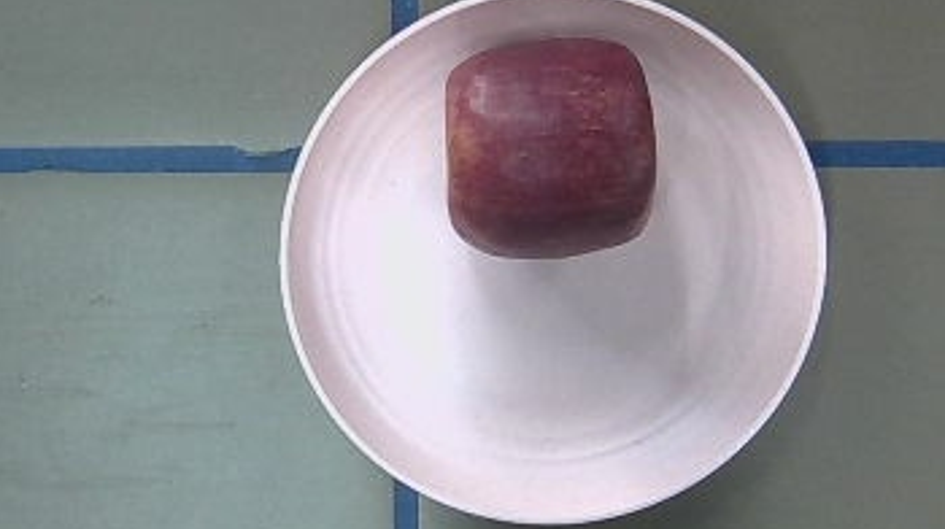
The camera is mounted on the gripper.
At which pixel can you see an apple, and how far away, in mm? (546,147), 395 mm
